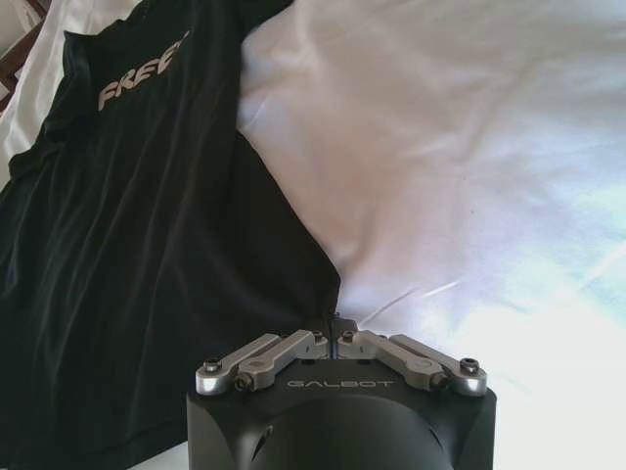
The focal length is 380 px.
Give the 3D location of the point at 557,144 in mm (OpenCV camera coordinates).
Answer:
(133, -50, 204)

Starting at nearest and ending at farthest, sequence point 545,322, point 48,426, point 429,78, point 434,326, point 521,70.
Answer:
point 545,322, point 434,326, point 521,70, point 429,78, point 48,426

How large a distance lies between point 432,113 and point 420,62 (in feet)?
0.157

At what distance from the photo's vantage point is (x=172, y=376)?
258mm

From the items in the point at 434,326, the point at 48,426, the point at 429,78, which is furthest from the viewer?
the point at 48,426

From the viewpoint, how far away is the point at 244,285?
0.843 feet

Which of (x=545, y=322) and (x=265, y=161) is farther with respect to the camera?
(x=265, y=161)

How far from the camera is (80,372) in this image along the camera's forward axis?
0.302 metres

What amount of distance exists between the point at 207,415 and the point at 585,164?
210 mm

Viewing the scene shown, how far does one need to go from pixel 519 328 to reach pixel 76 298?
13.95 inches

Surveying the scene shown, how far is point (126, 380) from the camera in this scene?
0.279 m

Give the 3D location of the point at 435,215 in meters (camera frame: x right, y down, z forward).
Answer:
(0.073, -0.012, 0.220)

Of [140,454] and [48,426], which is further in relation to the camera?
[48,426]

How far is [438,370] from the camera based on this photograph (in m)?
0.121

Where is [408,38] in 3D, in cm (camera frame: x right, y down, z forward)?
(7.3, -14.6, 28.0)

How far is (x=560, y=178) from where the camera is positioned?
0.198m

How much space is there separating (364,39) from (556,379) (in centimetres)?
26.3

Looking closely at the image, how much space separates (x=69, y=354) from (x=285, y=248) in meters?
0.206

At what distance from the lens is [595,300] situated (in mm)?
177

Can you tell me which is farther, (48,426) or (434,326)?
(48,426)

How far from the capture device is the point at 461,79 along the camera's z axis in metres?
0.245

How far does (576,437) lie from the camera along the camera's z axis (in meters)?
0.169

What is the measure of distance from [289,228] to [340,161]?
5.9 centimetres
